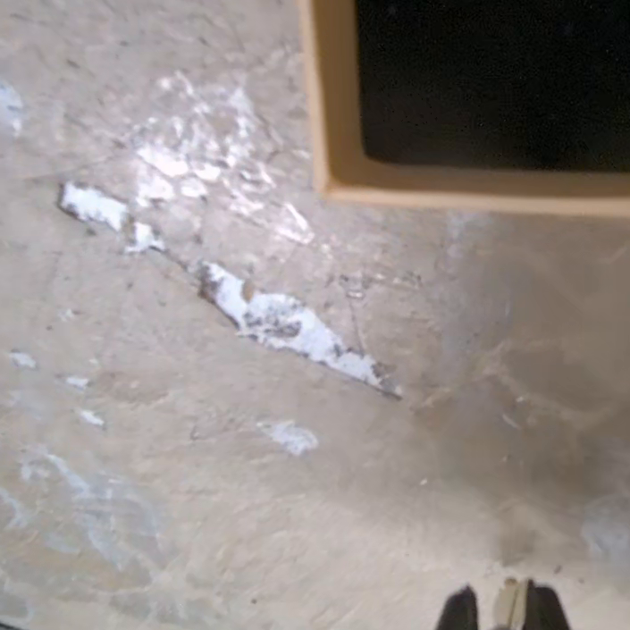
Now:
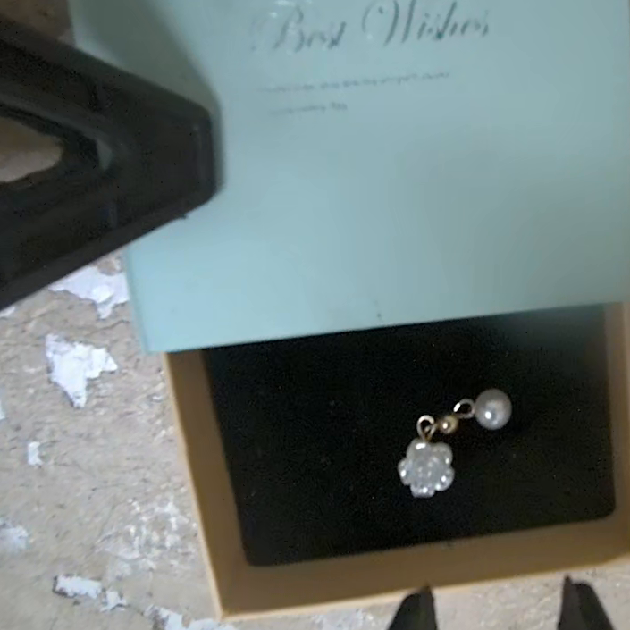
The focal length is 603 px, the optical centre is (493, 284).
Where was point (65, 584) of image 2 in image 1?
[76, 200]
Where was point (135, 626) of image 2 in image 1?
[173, 286]
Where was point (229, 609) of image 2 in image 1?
[344, 178]
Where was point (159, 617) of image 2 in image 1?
[209, 277]
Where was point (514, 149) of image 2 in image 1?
out of view
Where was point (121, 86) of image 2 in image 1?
out of view
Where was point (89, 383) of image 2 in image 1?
out of view
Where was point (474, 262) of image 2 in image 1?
out of view
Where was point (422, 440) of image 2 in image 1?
out of view
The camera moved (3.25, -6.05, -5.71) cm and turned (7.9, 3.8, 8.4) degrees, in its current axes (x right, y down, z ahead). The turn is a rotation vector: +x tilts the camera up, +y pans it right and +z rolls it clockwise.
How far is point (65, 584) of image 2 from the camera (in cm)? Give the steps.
Same point in image 1: (76, 200)
Lens distortion: small, but non-square pixels can throw off triangulation
Depth ≈ 15.4 cm
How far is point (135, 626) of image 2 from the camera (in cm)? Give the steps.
Same point in image 1: (173, 286)
Lens distortion: small, but non-square pixels can throw off triangulation
Depth ≈ 15.8 cm
